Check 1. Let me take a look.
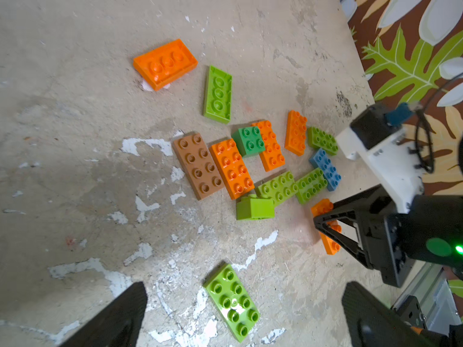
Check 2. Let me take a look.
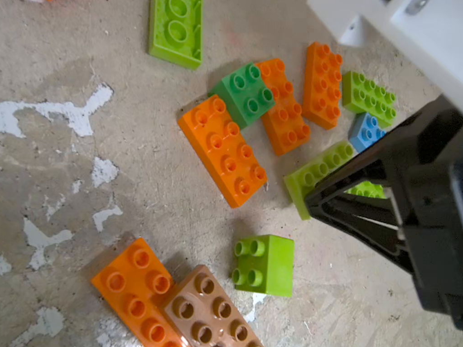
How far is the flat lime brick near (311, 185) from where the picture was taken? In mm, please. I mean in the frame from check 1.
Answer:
approx. 308 millimeters
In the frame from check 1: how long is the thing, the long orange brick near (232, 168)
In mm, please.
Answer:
approx. 63 millimeters
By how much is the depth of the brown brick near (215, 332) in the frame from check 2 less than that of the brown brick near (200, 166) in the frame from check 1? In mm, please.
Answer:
56 millimeters
